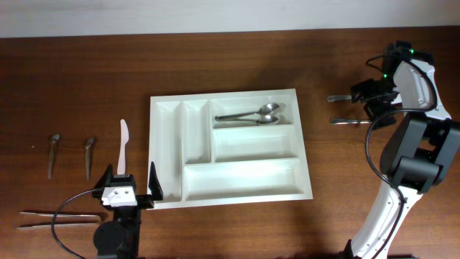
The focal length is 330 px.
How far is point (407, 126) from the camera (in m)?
0.550
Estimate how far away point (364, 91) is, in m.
0.870
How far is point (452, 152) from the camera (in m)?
0.548
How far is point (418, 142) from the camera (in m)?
0.552
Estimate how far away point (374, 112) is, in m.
0.845
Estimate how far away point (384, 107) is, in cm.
84.9
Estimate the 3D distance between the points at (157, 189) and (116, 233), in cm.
14.3
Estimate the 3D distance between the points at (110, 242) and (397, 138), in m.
0.543
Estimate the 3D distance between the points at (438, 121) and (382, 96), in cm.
26.1
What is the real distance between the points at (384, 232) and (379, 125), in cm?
31.4
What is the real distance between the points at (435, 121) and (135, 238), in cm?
60.3
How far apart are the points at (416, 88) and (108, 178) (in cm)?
67.5
